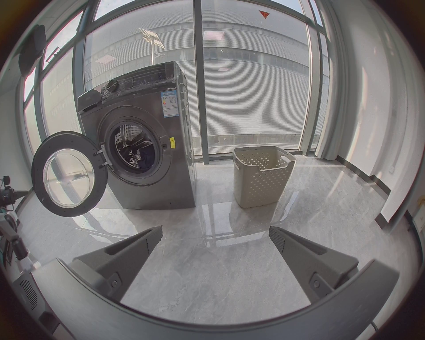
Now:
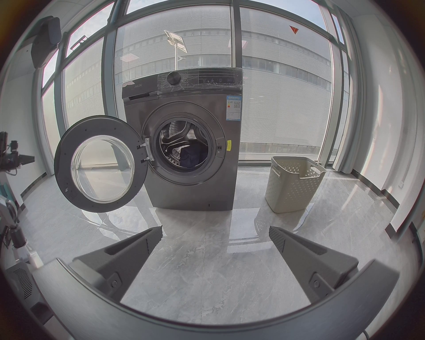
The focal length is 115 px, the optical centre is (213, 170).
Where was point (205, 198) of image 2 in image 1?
[165, 197]
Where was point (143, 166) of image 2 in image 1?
[101, 171]
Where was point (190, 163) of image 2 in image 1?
[146, 163]
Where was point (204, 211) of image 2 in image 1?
[169, 210]
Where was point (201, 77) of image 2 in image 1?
[135, 79]
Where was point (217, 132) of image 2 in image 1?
[158, 131]
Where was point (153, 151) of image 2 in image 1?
[110, 156]
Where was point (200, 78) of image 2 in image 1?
[134, 80]
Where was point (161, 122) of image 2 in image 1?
[110, 129]
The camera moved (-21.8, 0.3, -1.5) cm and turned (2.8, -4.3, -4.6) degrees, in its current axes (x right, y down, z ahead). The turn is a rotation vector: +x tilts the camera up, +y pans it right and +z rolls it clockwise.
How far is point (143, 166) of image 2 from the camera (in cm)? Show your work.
In image 1: (101, 171)
Lens distortion: too large to triangulate
Estimated depth ≈ 54.2 cm
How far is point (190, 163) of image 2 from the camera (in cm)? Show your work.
In image 1: (146, 163)
Lens distortion: too large to triangulate
Estimated depth ≈ 64.2 cm
